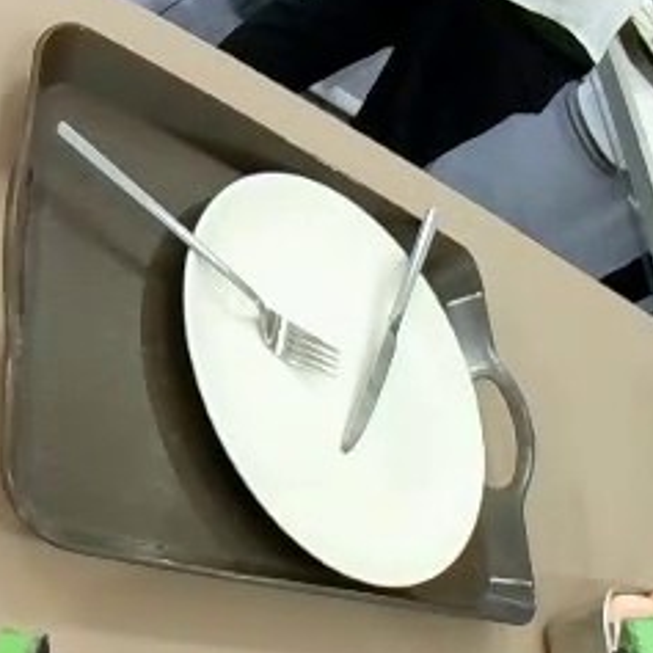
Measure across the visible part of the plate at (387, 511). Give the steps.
Physical size ≈ 25.2 cm
Edge pixels: (247, 177), (420, 582)
Size in the image = √((420 - 247)² + (582 - 177)²) = 440 px
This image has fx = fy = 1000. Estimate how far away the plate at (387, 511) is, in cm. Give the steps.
Depth = focal length · physical size / size in the image = 1000 · 25.2 / 440 = 57.3 cm
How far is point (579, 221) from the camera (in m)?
3.542
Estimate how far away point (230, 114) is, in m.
0.575
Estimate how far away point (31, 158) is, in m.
0.479
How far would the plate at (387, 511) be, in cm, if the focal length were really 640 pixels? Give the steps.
Depth = focal length · physical size / size in the image = 640 · 25.2 / 440 = 36.7 cm
